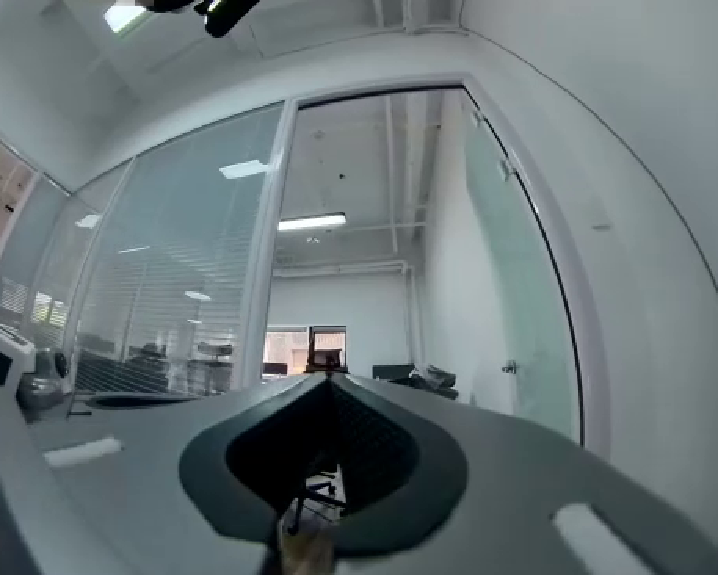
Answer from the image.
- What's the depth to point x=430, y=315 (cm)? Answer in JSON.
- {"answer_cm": 411.5}
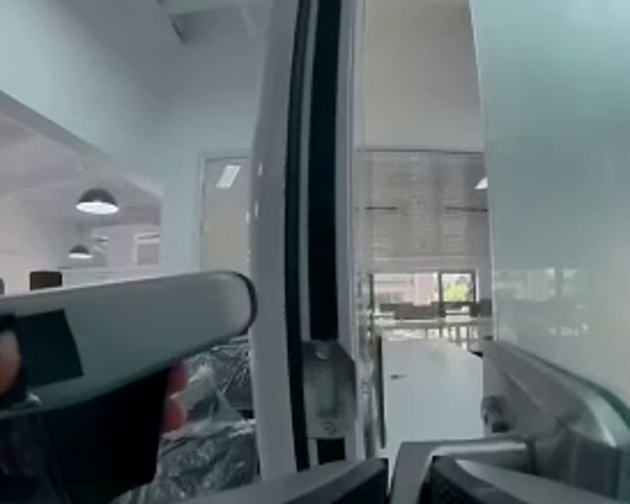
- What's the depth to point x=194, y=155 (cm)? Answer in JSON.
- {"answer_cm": 340.5}
